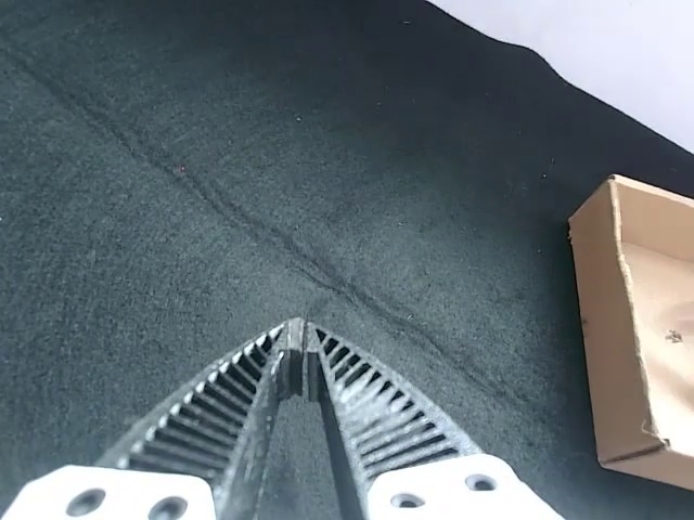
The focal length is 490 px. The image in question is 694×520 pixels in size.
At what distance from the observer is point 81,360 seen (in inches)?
7.48

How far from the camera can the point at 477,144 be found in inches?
13.02

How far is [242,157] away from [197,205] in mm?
42

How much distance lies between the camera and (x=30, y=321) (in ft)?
0.63

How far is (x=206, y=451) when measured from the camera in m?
0.09

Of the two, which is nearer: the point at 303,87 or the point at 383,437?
the point at 383,437

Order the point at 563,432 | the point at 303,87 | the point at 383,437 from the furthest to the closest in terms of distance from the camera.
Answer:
the point at 303,87
the point at 563,432
the point at 383,437

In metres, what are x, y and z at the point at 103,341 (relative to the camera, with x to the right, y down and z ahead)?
(-0.092, 0.036, 0.196)

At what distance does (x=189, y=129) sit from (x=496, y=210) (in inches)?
7.26

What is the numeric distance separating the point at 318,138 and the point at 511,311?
0.15 meters

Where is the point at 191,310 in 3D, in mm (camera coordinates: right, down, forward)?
(-62, 25, 210)

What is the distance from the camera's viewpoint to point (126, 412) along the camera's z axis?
184 mm

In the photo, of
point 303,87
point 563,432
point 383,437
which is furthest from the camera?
point 303,87

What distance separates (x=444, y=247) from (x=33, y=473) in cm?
20.8

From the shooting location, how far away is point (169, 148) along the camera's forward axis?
0.26m

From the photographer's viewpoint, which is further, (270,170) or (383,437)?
(270,170)

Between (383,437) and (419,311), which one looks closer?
(383,437)

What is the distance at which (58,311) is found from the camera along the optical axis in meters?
0.20

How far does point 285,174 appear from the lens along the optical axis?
26.7 centimetres

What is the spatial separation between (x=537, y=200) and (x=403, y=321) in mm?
139

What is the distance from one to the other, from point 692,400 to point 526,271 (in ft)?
0.34

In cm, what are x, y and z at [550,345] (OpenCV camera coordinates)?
(11.0, 4.8, 25.5)

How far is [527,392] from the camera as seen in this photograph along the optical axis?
23.6 centimetres
